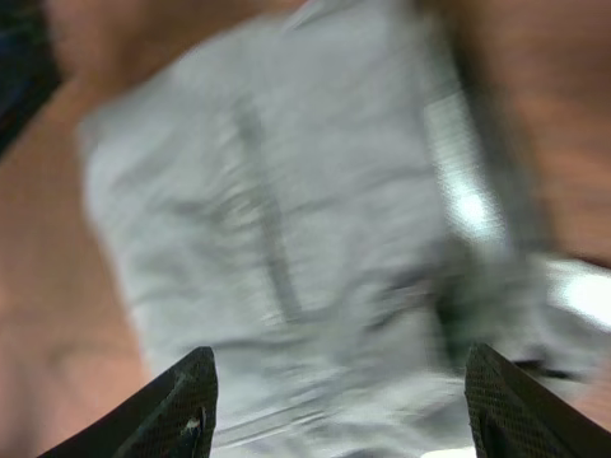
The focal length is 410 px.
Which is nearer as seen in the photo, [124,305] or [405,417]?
[405,417]

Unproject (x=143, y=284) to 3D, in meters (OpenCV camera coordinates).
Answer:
(-0.125, 0.043, 0.332)

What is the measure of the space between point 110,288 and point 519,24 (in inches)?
13.52

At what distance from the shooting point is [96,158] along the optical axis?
0.35m

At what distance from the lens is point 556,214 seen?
0.20 m

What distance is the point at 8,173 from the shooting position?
40.2 centimetres

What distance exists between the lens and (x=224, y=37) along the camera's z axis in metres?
0.29

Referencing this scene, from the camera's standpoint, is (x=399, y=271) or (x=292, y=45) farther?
(x=292, y=45)

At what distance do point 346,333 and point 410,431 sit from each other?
6.9 centimetres

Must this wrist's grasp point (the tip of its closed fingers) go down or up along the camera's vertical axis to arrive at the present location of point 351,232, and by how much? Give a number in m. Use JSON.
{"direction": "up", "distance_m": 0.033}

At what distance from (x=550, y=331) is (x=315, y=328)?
0.450ft

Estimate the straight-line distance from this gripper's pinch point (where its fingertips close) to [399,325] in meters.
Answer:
0.16

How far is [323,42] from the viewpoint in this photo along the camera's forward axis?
0.844 ft

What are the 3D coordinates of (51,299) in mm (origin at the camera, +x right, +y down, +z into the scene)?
(-223, 62, 382)

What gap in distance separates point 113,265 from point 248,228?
0.13 metres

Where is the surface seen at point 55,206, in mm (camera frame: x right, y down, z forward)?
(-216, -19, 375)

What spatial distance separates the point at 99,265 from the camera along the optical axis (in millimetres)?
353

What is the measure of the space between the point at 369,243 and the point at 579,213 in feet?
0.37

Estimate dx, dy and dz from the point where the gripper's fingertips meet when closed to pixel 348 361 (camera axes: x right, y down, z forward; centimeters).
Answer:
(2.0, 4.9, 16.4)

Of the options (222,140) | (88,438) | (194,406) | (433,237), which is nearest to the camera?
(88,438)

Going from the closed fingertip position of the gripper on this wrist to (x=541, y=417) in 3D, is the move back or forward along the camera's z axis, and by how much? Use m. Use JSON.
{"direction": "back", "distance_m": 0.038}

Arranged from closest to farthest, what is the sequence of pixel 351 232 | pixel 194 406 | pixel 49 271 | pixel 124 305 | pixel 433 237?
1. pixel 194 406
2. pixel 433 237
3. pixel 351 232
4. pixel 124 305
5. pixel 49 271

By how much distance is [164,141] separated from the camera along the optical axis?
1.043 feet

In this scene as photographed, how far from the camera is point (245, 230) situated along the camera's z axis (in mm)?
289

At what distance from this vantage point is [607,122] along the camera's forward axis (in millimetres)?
192

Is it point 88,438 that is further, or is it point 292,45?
point 292,45

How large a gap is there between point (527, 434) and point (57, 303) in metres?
0.41
